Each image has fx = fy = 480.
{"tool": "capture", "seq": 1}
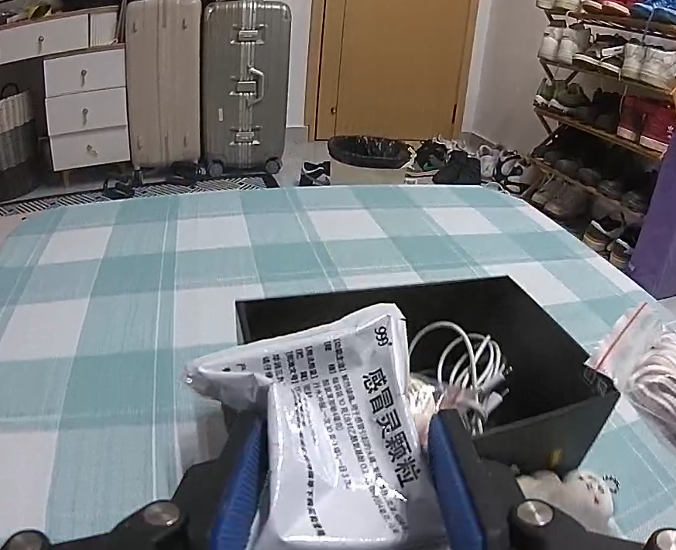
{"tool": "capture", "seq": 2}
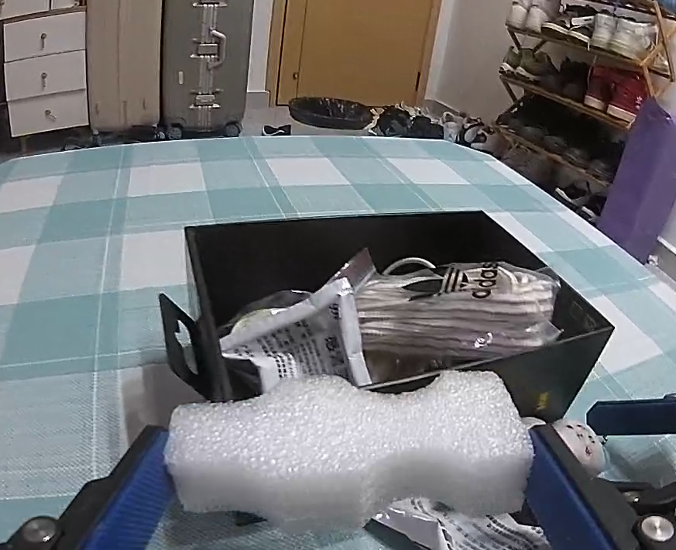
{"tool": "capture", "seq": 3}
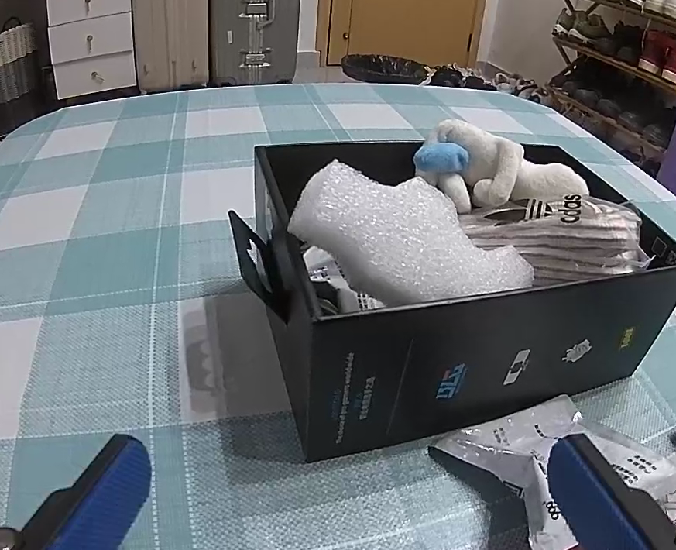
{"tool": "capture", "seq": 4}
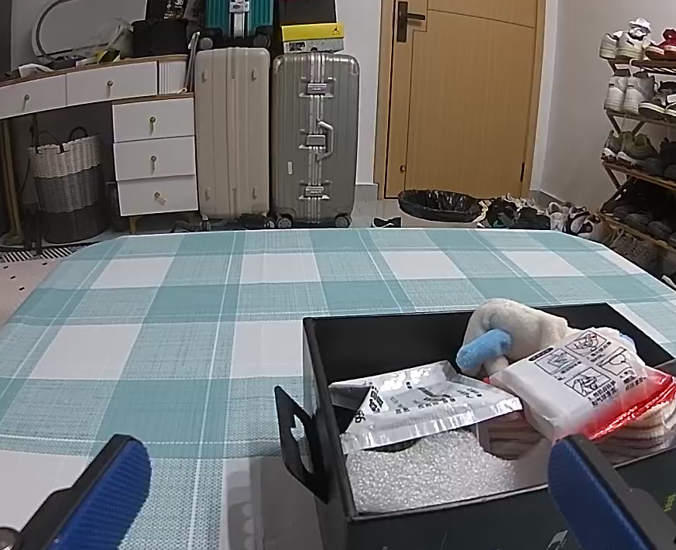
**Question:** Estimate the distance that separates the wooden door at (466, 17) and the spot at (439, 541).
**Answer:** 2554 mm.

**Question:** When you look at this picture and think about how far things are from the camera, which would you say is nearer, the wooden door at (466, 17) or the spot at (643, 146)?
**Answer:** The spot at (643, 146).

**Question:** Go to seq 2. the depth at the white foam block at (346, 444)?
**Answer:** 103 mm.

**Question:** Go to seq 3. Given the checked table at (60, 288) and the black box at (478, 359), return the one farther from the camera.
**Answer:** The checked table.

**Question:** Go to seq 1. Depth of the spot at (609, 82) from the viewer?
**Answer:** 1474 mm.

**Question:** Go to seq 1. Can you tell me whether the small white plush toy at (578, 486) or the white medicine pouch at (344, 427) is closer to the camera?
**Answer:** The white medicine pouch.

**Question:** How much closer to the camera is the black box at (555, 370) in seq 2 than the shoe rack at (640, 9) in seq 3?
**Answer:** 926 mm.

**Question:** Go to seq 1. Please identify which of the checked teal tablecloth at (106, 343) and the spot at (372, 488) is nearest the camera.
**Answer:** The spot at (372, 488).

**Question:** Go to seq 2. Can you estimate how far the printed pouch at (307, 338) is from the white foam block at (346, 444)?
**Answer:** 101 mm.

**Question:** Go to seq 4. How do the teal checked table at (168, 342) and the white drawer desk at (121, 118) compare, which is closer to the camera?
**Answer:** The teal checked table.

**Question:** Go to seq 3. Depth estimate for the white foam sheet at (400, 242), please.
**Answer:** 146 mm.

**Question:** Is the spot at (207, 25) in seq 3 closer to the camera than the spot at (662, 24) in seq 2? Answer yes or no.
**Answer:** No.

